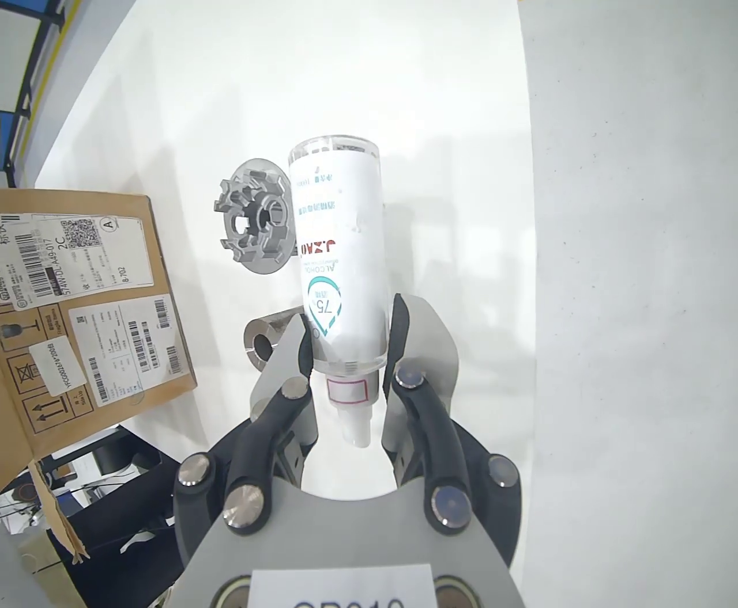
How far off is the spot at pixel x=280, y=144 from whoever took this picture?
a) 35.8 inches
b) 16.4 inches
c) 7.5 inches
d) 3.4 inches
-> c)
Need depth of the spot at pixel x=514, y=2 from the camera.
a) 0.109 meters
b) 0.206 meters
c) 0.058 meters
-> a)
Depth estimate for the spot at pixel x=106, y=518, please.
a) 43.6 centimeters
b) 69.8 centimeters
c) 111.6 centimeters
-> b)
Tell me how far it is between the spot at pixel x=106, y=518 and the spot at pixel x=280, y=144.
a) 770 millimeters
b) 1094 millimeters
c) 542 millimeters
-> b)
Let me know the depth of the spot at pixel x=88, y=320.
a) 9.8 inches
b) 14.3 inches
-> a)
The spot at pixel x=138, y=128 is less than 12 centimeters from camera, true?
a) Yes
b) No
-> b)
